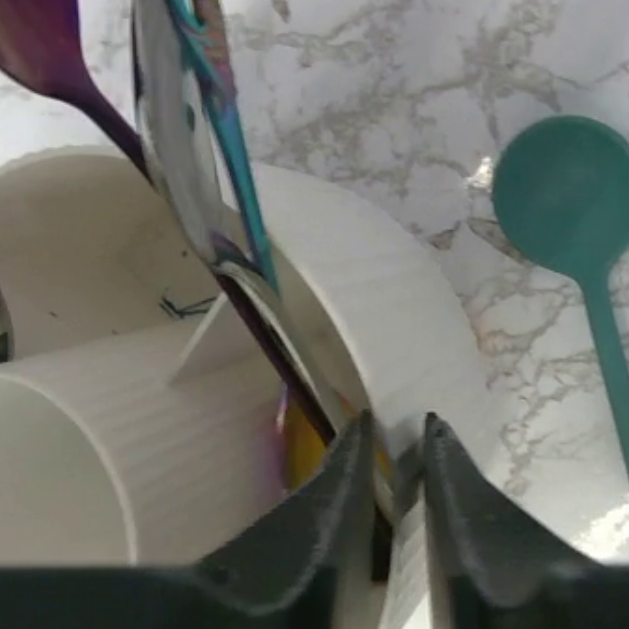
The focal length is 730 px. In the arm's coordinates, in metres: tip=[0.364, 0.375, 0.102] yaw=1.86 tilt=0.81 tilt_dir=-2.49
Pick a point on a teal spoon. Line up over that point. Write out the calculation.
Teal spoon: at (570, 183)
Where the gripper would land: (397, 435)
Offset right in the image ≈ 0.025 m
Offset up in the image ≈ 0.055 m
Image right, in the arm's axes = (cos(yaw), sin(yaw)) = (cos(1.86), sin(1.86)) = (-0.285, 0.958)
Image up, in the arm's axes = (-sin(yaw), cos(yaw)) = (-0.958, -0.285)
Move = offset right × image right + offset up × image up = 0.025 × (-0.285, 0.958) + 0.055 × (-0.958, -0.285) = (-0.060, 0.008) m
Goal = tip + move = (0.364, 0.375) + (-0.060, 0.008) = (0.304, 0.383) m
Length of the move = √((-0.060)² + 0.008²) = 0.061 m
Lined up to begin with (within 0.02 m)? 0.061 ≥ 0.02, so no
